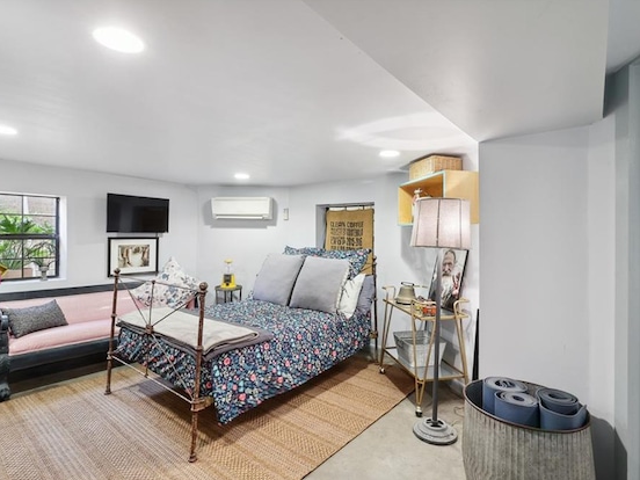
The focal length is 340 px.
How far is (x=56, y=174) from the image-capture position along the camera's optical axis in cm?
374

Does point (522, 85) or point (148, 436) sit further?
point (148, 436)

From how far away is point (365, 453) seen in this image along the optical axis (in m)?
2.13

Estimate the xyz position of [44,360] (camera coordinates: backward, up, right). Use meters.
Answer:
(-3.02, -1.05, -2.40)

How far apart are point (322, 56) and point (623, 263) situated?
143cm

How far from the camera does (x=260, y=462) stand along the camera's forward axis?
2.05 metres

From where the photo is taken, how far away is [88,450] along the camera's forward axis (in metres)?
2.15

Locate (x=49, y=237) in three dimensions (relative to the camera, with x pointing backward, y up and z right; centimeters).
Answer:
(-383, 3, -299)

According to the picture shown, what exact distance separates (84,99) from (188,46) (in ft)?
3.06

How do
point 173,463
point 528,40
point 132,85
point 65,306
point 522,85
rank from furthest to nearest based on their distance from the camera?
point 65,306 → point 173,463 → point 132,85 → point 522,85 → point 528,40

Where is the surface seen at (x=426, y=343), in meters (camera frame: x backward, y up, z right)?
(-2.98, -0.92, 0.95)

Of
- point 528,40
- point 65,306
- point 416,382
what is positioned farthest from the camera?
point 65,306

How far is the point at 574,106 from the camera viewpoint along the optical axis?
1289mm

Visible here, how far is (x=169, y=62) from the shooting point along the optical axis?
4.62ft

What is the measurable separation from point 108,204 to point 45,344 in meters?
1.70

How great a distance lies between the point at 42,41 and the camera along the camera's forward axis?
1.28m

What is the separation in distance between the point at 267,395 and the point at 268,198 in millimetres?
2869

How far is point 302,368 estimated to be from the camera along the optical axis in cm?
276

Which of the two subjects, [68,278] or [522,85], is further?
[68,278]

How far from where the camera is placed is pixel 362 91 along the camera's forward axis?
5.33ft

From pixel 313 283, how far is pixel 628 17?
9.46 ft

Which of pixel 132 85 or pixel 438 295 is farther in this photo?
pixel 438 295

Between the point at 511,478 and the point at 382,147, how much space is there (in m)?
2.18
